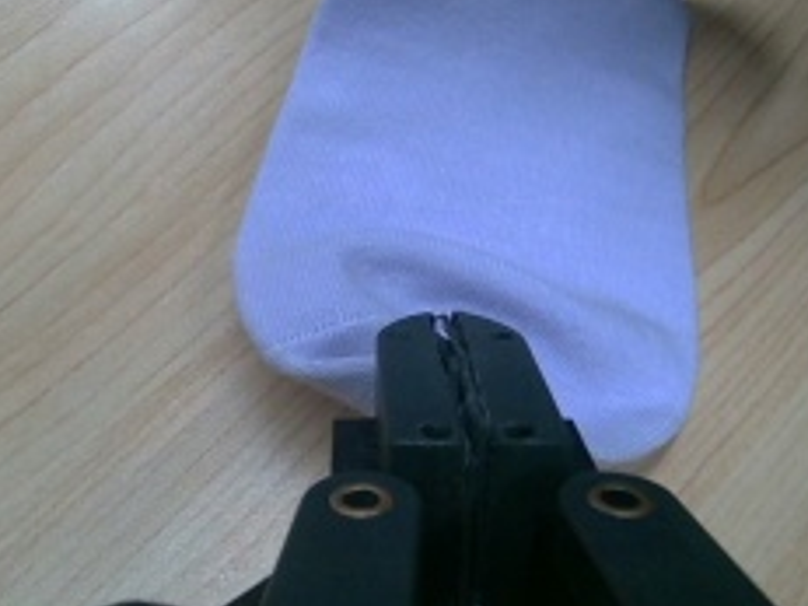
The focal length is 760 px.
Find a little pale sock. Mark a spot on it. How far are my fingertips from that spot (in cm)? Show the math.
Where the fingertips would meet: at (428, 387), depth ≈ 11.4 cm
Little pale sock: at (470, 187), depth ≈ 14.2 cm
Ahead = object depth - fingertip depth = 14.2 - 11.4 = 2.8 cm
Right of the fingertips ≈ 1.0 cm
Down from the fingertips ≈ -3.5 cm
Distance = √(ahead² + right² + down²) = √(2.8² + 1.0² + (-3.5)²) = 4.6 cm
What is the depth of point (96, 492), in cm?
11.9
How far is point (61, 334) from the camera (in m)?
0.131
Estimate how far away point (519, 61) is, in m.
0.164
